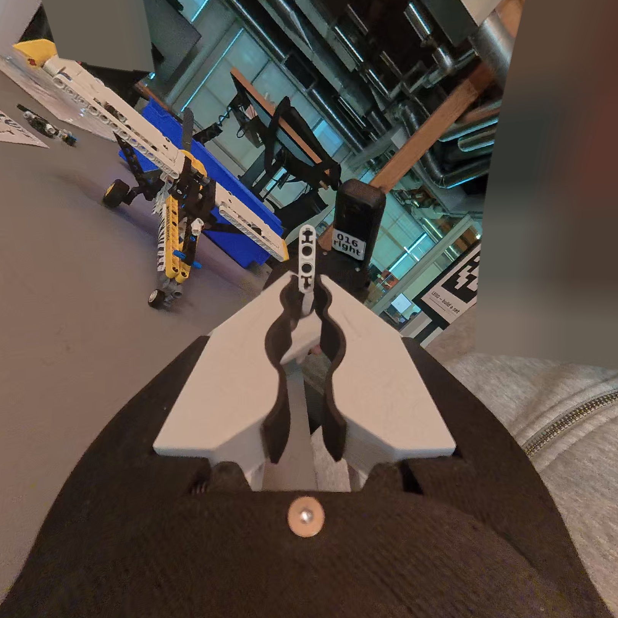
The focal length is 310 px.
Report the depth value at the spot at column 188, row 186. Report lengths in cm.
30
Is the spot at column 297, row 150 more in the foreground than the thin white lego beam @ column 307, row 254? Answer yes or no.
No.
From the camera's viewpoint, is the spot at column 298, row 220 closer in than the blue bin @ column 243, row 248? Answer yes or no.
No.
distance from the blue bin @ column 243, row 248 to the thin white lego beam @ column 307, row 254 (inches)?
17
